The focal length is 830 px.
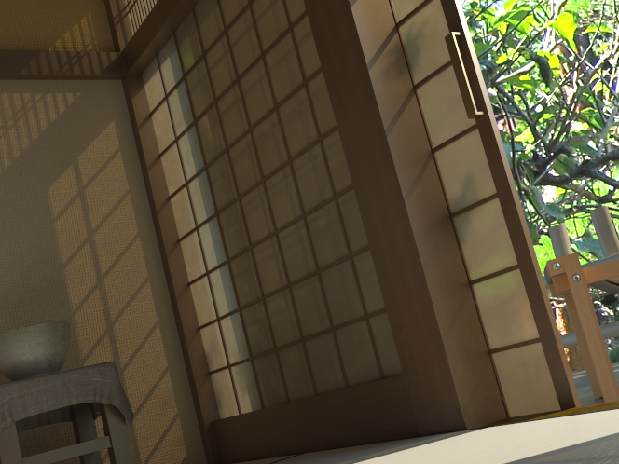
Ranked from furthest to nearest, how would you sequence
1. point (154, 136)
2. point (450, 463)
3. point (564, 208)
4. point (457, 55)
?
point (564, 208)
point (154, 136)
point (457, 55)
point (450, 463)

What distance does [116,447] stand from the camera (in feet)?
11.7

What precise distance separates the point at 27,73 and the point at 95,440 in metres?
2.04

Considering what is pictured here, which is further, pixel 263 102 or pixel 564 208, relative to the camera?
pixel 564 208

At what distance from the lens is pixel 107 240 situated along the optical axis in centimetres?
452

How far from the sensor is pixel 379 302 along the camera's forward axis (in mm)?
3176

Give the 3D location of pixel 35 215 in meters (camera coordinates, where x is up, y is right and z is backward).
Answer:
(0.08, -1.40, -4.36)

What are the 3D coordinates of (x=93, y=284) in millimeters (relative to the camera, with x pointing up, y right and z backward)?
(-276, -1125, -4410)

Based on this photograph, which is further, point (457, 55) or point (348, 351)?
point (348, 351)

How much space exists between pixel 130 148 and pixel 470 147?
2.47 meters

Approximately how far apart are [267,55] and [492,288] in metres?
1.53

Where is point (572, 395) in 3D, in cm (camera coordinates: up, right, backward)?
(-52, 83, -256)

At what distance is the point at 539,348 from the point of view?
2.67 meters

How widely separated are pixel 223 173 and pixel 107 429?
133 cm

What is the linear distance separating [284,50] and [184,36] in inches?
38.4

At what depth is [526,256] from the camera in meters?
2.65

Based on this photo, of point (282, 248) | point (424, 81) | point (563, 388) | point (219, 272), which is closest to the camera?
point (563, 388)

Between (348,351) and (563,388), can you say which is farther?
(348,351)

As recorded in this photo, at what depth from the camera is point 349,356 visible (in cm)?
339

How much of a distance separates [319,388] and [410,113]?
132cm

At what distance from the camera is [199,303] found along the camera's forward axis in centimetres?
452

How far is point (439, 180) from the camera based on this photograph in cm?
297

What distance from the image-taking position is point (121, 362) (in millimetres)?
4365
